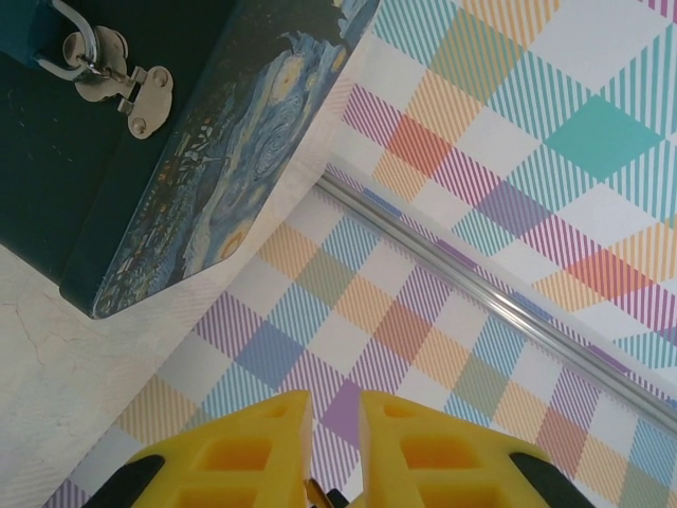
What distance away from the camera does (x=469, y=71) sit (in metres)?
0.504

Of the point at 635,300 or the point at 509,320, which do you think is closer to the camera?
the point at 635,300

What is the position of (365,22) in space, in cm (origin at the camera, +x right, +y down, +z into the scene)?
(1.7, -12.1, 21.5)

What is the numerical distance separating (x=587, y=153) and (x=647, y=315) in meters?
0.329

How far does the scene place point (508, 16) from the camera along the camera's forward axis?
43.2 centimetres

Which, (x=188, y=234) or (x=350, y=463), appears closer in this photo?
(x=188, y=234)

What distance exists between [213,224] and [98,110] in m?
0.081

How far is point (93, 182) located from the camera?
13.7 cm

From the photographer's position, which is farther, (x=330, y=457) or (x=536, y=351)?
(x=536, y=351)

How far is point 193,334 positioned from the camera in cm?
69.4

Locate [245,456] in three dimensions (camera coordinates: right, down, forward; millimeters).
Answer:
(-15, 35, 72)

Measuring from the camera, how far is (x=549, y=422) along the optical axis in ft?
2.521

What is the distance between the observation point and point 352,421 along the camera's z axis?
27.59 inches

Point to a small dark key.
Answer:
[309, 492]

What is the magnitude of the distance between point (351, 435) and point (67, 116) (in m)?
0.668

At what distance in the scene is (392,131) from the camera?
652 mm

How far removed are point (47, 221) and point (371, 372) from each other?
2.154 feet

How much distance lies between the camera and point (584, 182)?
53.4 centimetres
